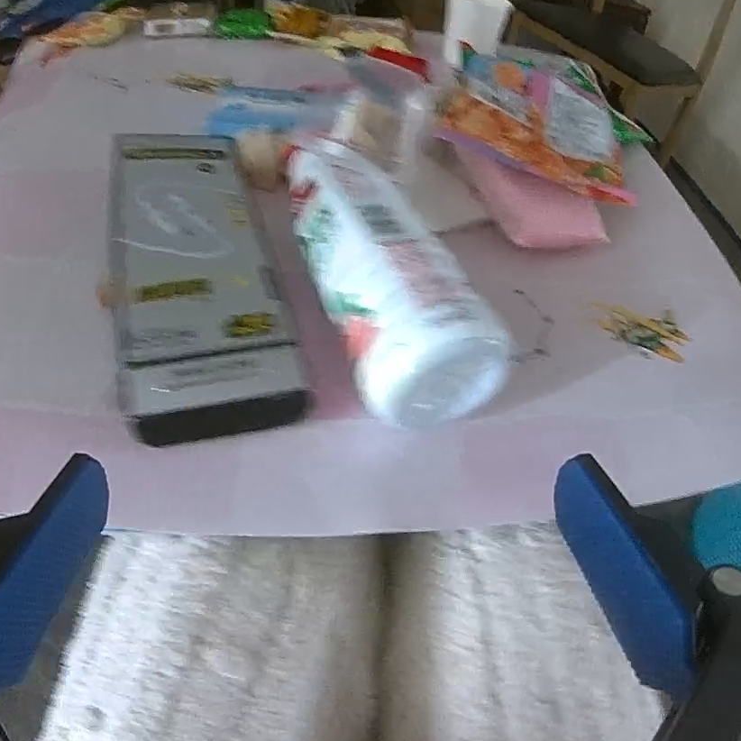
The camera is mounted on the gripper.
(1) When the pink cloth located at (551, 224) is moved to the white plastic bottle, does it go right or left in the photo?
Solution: Left
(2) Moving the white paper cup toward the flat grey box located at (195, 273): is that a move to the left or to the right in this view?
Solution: Left
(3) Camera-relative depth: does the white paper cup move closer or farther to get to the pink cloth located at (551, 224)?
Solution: Closer
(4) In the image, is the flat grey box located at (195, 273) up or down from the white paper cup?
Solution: Down
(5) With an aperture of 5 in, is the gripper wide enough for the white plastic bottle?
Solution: Yes
